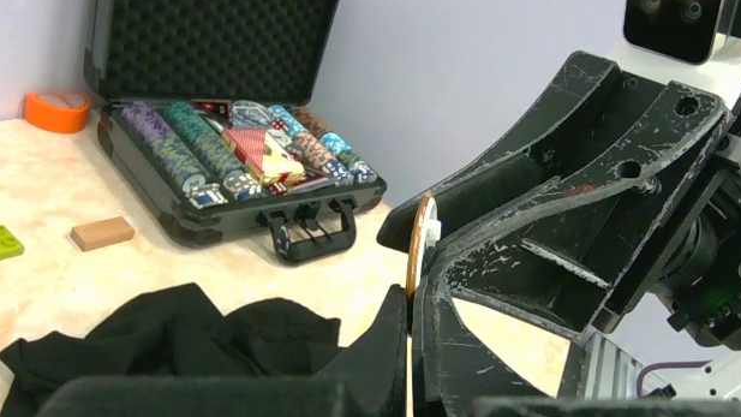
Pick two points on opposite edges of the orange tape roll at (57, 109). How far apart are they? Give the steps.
Actual size: about 4.9 cm
Opposite edges: (57, 91), (57, 132)
Size in pixels = 132 - 91 = 41 px
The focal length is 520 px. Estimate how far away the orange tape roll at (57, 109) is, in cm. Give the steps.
Depth = focal length * actual size / size in pixels = 520 * 4.9 / 41 = 62.1 cm
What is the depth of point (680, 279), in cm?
26.6
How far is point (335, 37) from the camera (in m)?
0.836
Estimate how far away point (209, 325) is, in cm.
49.1
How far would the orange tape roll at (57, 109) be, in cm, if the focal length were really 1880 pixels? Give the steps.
Depth = focal length * actual size / size in pixels = 1880 * 4.9 / 41 = 224.7 cm
